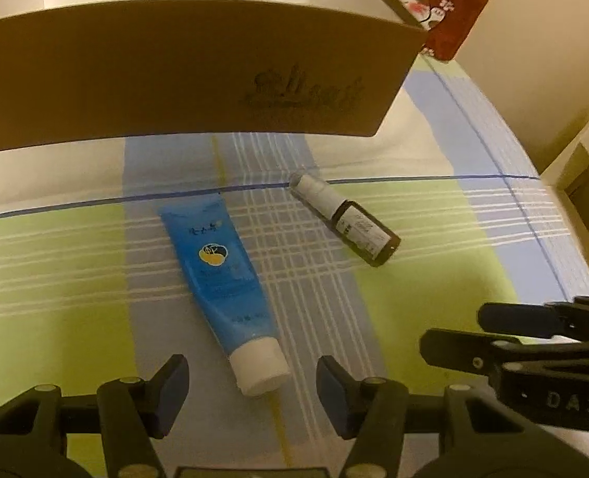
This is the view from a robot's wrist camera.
(1) Compute the depth of the surface at (214, 321) in camera coordinates. Tell me briefly.
Solution: Roughly 20.6 cm from the viewpoint.
(2) How much distance separates the camera from the surface at (342, 23)? Tell me briefly.
Solution: Roughly 23.2 cm.
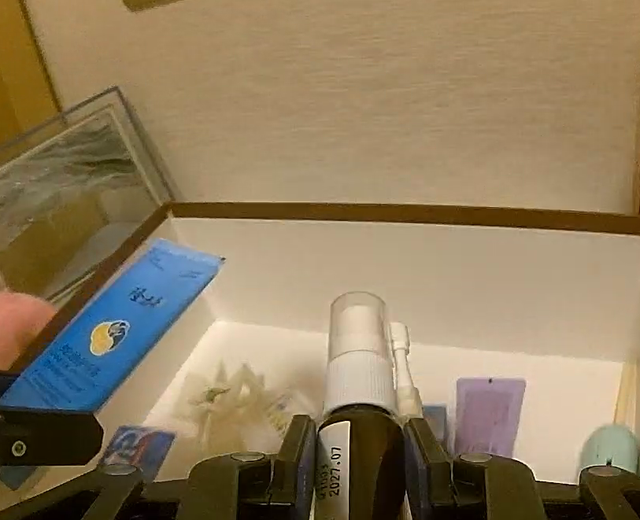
(3) Compute the depth of the surface at (91, 138) in camera coordinates. Tell me briefly.
Solution: Roughly 54.6 cm from the viewpoint.
(4) How much distance separates the camera from the surface at (23, 459)? Tell me briefly.
Solution: Roughly 15.0 cm.
